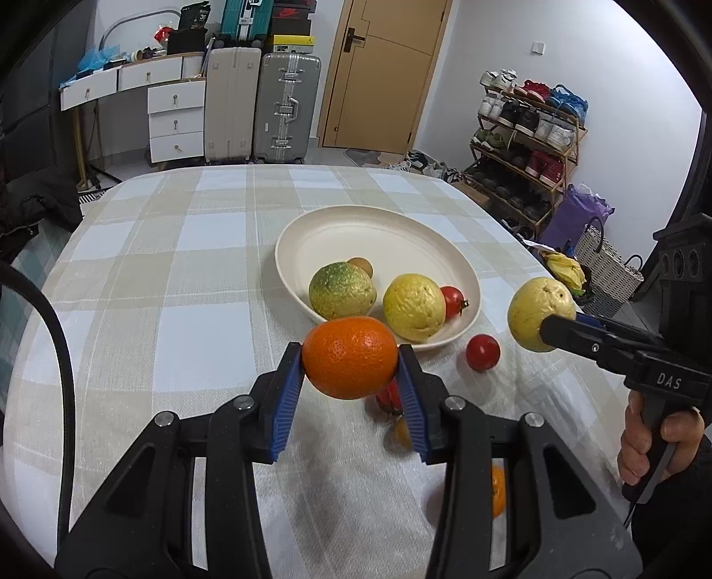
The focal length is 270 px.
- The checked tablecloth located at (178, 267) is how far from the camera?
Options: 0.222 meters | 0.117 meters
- 0.222 meters
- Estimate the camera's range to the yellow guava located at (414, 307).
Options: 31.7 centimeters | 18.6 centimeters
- 18.6 centimeters
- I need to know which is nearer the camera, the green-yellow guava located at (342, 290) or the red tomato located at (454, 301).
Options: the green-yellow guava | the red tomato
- the green-yellow guava
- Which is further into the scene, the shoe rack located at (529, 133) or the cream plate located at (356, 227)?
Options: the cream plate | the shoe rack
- the shoe rack
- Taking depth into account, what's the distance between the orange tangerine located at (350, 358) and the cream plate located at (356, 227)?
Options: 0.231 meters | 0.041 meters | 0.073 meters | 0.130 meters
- 0.231 meters
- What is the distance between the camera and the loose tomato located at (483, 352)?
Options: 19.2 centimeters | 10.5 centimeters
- 19.2 centimeters
